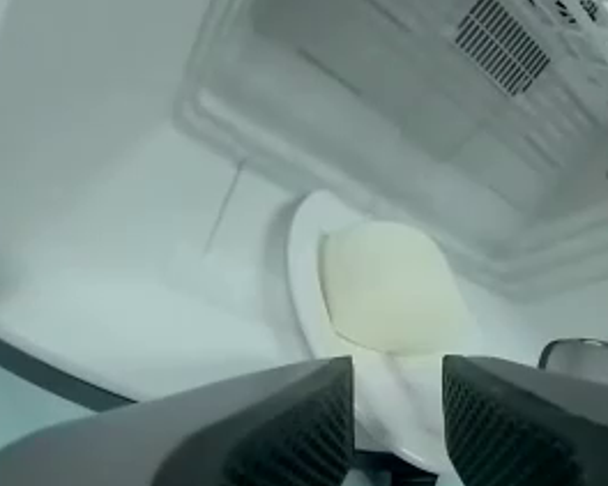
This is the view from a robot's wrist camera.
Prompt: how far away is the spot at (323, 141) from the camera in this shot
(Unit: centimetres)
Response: 26.4

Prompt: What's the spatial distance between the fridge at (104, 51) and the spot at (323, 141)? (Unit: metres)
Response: 0.195

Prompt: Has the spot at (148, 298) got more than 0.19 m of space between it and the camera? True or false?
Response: false

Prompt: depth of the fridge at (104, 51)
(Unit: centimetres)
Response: 8.4

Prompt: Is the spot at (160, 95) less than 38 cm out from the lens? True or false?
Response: true

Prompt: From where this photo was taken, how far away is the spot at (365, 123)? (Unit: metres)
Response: 0.255

